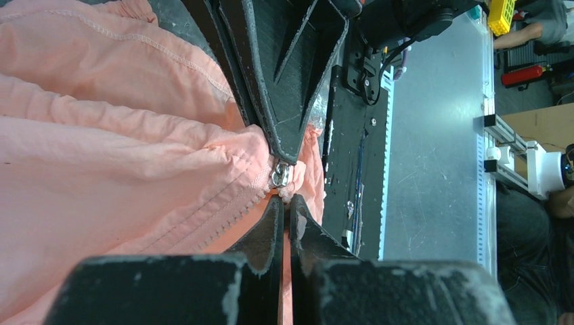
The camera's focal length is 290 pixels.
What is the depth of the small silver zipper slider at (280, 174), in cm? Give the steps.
Actual span ≈ 1.3 cm
Edges: (278, 188), (282, 162)
Span in the image = sqrt((282 - 278)^2 + (188 - 162)^2) = 26 px
Distance = focal length * actual span / span in the image = 290 * 1.3 / 26 = 14.5 cm
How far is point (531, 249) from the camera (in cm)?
83.8
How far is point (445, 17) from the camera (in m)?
0.319
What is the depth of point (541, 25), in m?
2.442
